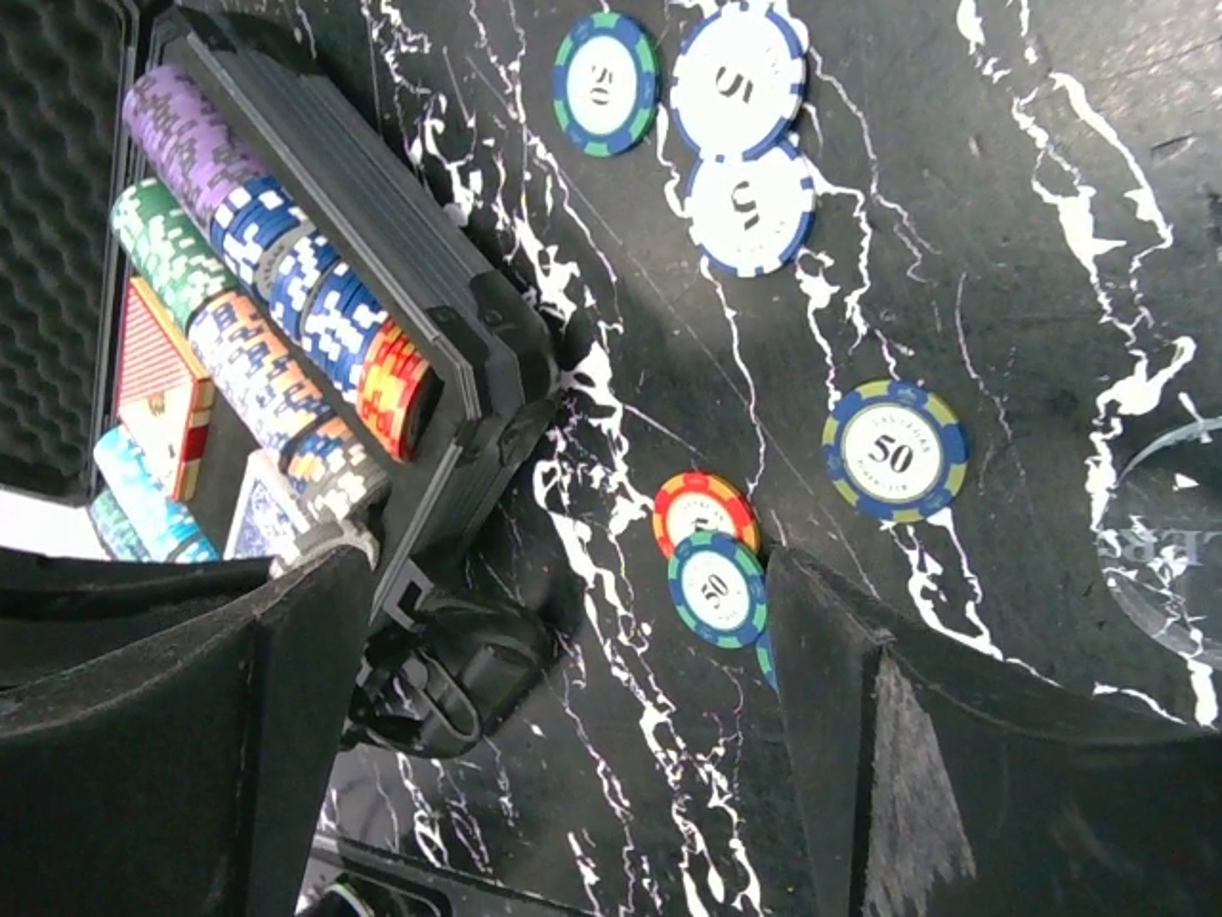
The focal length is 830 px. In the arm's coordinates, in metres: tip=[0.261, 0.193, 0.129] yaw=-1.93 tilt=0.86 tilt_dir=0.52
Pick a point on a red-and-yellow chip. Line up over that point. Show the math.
Red-and-yellow chip: at (703, 505)
Where the gripper would land: (844, 419)
Offset right in the image ≈ -0.044 m
Offset up in the image ≈ -0.038 m
Image right, in the arm's axes = (cos(yaw), sin(yaw)) = (cos(-1.93), sin(-1.93)) = (-0.352, -0.936)
Image up, in the arm's axes = (-sin(yaw), cos(yaw)) = (0.936, -0.352)
Move = offset right * image right + offset up * image up = -0.044 * (-0.352, -0.936) + (-0.038) * (0.936, -0.352) = (-0.020, 0.055) m
Target = tip + move = (0.261, 0.193) + (-0.020, 0.055) = (0.241, 0.248) m
Distance to move = sqrt((-0.020)^2 + 0.055^2) = 0.059 m
Lined up before the move (within 0.02 m)? 0.059 >= 0.02, so no
